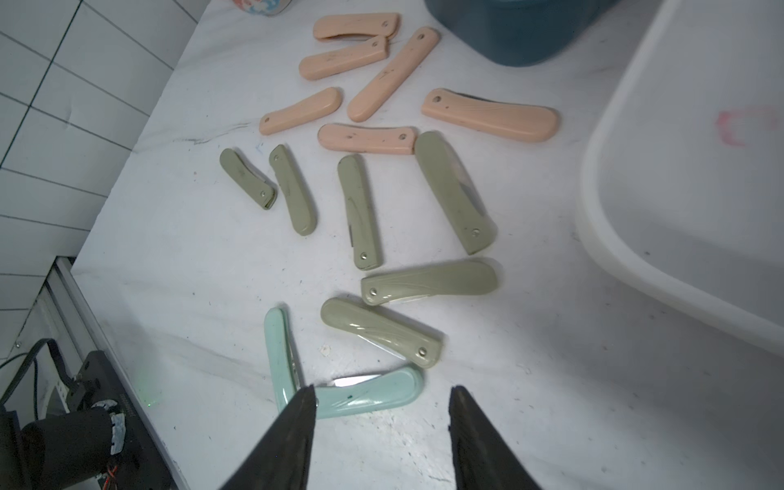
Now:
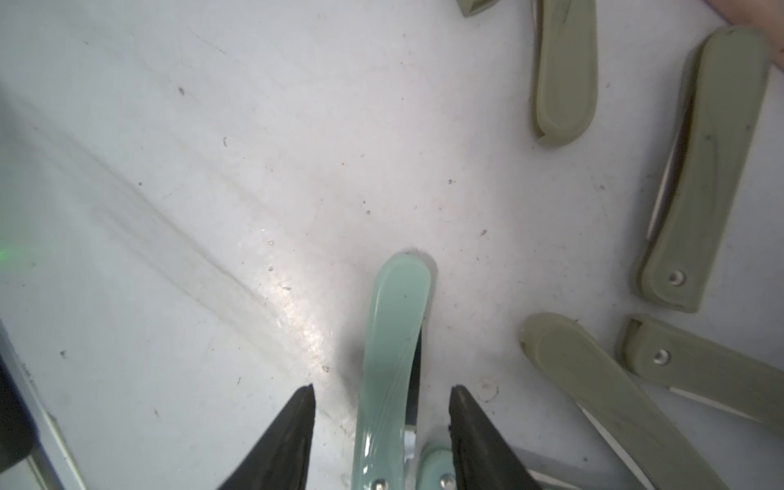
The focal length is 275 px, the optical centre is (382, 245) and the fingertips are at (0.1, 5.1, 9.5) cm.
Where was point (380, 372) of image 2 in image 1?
[275, 363]
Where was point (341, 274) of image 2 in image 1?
[258, 331]
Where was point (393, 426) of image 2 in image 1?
[288, 386]
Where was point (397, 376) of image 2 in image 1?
[281, 361]
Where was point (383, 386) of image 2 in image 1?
[277, 369]
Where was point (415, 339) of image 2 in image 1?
[283, 341]
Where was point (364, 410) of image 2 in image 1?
[275, 384]
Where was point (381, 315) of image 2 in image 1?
[269, 339]
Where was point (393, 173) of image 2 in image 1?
[264, 279]
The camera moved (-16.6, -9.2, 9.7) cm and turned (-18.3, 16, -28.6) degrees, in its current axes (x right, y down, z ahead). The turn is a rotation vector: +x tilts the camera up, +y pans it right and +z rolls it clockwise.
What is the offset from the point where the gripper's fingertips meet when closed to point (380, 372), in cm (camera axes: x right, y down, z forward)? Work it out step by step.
Match in image 1: (275, 363)
Lens distortion: small
With the camera's turn undone = (275, 363) rotated by (18.3, -16, 28.6) degrees = (155, 191)
Disparity in x = 155 - 380 = -225 px
Pixels from centre = 155 - 382 = -227 px
Depth = (focal length × move right - pixels from centre × move ahead) / disparity = (275 × (-16.6) - (-227) × 9.7) / (-225) = (-4565 - (-2201.9)) / (-225) = -2363.1 / (-225) = 10.5 cm
Right of the camera ≈ 0.0 cm
Down from the camera ≈ 4.6 cm
Offset = (right, down, depth) - fingertips = (0.0, 4.6, 10.5) - (0.1, 5.1, 9.5) = (-0.1, -0.5, 1.0) cm
Between the fingers? maybe
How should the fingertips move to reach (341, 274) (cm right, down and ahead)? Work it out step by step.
Match in image 1: (258, 331)
Lens distortion: small
With the camera's turn undone = (258, 331) rotated by (18.3, -16, 28.6) degrees = (144, 148)
Disparity in x = 144 - 341 = -197 px
Pixels from centre = 144 - 382 = -238 px
Depth = (focal length × move right - pixels from centre × move ahead) / disparity = (275 × (-16.6) - (-238) × 9.7) / (-197) = (-4565 - (-2308.6)) / (-197) = -2256.4 / (-197) = 11.5 cm
Right of the camera = (x - centre x) × depth / focal length = (341 - 382) × 11.5 / 275 = -1.7 cm
Down from the camera = (y - centre y) × depth / focal length = (274 - 245) × 11.5 / 275 = 1.2 cm
Offset = (right, down, depth) - fingertips = (-1.7, 1.2, 11.5) - (0.1, 5.1, 9.5) = (-1.8, -3.9, 2.0) cm
Between the fingers? no
